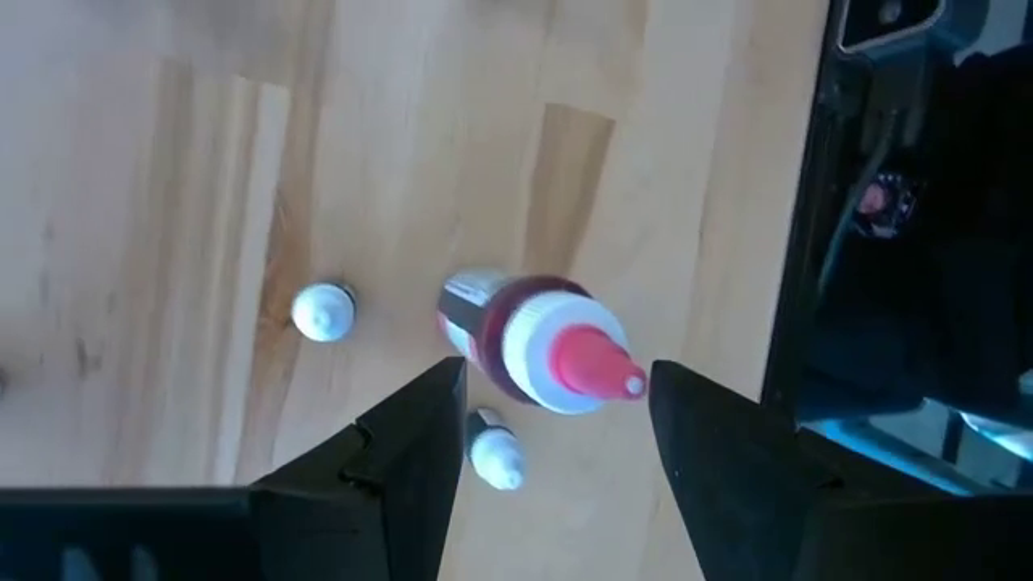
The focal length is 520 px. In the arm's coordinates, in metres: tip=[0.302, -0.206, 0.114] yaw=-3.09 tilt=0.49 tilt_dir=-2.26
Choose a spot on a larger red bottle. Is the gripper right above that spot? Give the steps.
Larger red bottle: at (525, 323)
Going straight down, the gripper lands at: (568, 387)
Error right in the picture ≈ -0.006 m
Error up in the picture ≈ 0.013 m
Picture right, in the arm's axes = (cos(yaw), sin(yaw)) = (cos(-3.09), sin(-3.09)) = (-0.999, -0.052)
Picture up, in the arm's axes = (-sin(yaw), cos(yaw)) = (0.052, -0.999)
Move = error right · picture right + error up · picture up = -0.006 · (-0.999, -0.052) + 0.013 · (0.052, -0.999) = (0.007, -0.013) m
Target = tip + move = (0.302, -0.206) + (0.007, -0.013) = (0.309, -0.219) m
Length of the move = √(0.007² + (-0.013)²) = 0.015 m
Lined up (within 0.02 m)? 0.015 < 0.02, so yes
